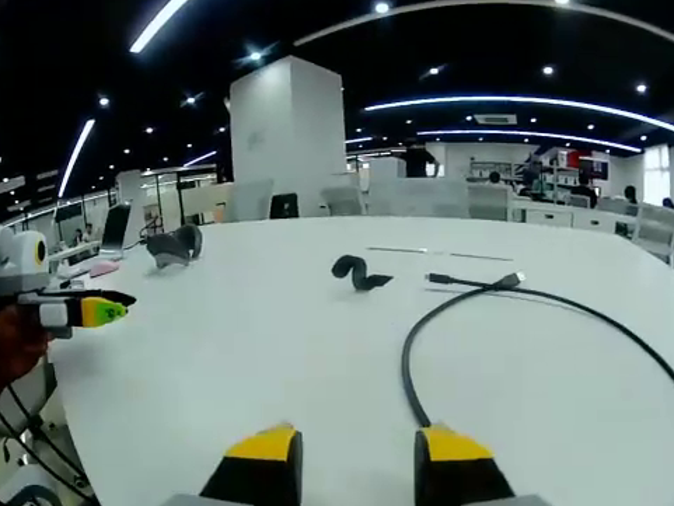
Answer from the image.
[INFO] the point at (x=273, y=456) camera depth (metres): 0.080
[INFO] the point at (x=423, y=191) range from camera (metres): 1.238
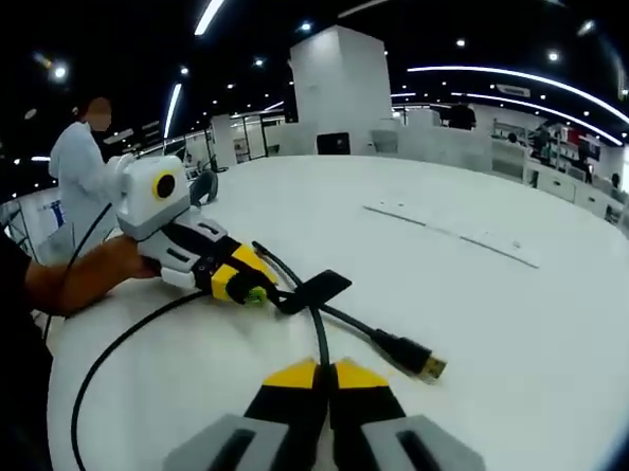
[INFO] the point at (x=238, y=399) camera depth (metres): 0.107
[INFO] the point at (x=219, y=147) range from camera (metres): 5.738
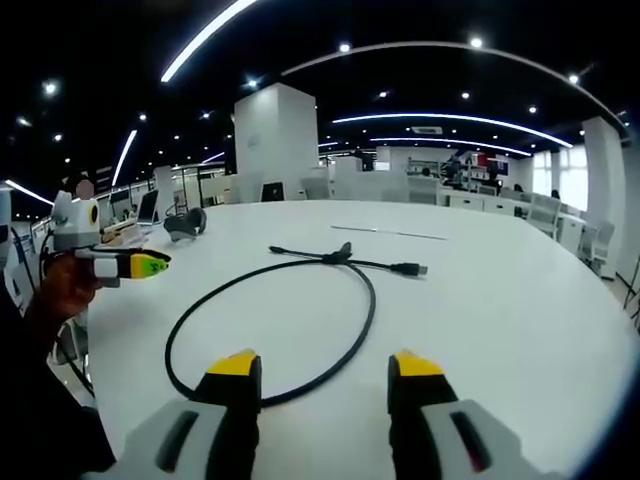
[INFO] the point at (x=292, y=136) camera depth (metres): 2.818
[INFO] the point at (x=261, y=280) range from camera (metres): 0.289
